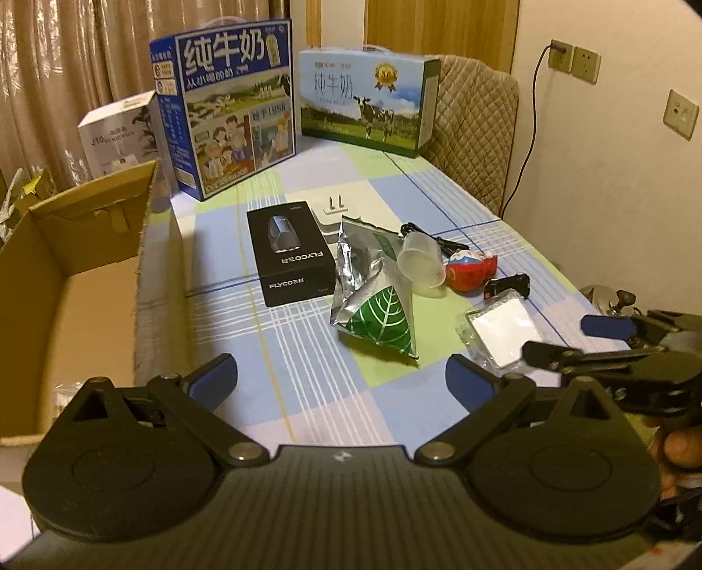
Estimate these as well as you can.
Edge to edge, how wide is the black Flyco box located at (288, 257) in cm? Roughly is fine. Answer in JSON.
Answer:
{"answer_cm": 8}
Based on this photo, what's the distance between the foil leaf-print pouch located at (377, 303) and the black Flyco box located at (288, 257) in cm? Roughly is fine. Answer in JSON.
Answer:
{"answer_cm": 10}
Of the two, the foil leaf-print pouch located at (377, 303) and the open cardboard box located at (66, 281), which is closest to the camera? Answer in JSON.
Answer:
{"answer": "foil leaf-print pouch"}
